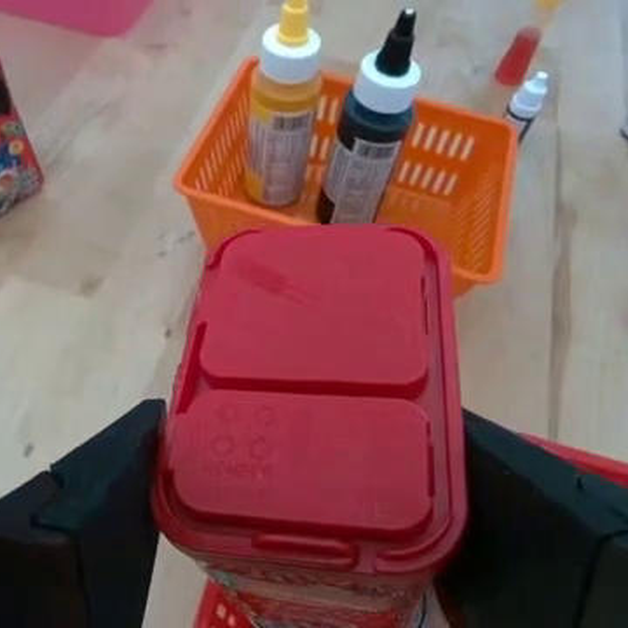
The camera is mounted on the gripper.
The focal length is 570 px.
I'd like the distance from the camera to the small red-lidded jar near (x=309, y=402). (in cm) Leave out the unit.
9
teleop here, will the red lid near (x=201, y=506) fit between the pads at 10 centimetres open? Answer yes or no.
Yes
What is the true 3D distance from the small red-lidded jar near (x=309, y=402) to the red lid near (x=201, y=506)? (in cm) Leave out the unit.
2
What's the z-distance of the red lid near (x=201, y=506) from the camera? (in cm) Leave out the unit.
8
